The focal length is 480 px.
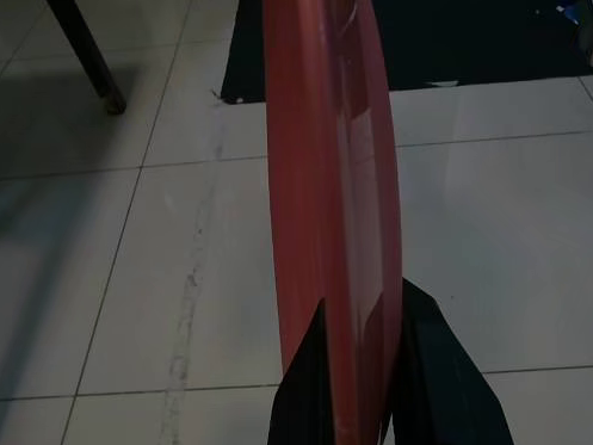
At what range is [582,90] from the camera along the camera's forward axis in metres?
1.18

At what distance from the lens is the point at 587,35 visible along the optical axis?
1250mm

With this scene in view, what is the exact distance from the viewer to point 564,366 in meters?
0.78

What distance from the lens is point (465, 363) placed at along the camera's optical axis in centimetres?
7.4

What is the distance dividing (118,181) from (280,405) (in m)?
1.19

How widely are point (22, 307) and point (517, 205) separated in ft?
3.33

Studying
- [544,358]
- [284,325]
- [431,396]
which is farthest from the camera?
[544,358]

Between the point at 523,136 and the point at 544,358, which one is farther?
the point at 523,136

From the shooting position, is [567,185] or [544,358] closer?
[544,358]

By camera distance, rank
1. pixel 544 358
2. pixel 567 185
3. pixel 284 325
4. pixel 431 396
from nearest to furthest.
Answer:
pixel 431 396, pixel 284 325, pixel 544 358, pixel 567 185

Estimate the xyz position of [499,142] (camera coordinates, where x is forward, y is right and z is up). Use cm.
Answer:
(110.2, 46.5, 18.2)

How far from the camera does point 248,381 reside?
83.0 centimetres

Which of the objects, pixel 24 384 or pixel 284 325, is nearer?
pixel 284 325

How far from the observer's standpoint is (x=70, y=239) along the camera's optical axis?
3.549ft

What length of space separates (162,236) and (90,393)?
33.9 cm

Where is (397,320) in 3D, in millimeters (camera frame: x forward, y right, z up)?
(78, 17, -16)

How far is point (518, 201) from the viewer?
0.99 meters

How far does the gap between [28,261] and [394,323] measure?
3.736 ft

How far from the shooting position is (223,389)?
82.6cm

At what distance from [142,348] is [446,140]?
794 mm

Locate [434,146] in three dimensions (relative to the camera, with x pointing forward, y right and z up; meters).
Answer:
(1.120, 0.321, 0.175)

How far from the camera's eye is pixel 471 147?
3.616ft

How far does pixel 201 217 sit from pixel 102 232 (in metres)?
0.22
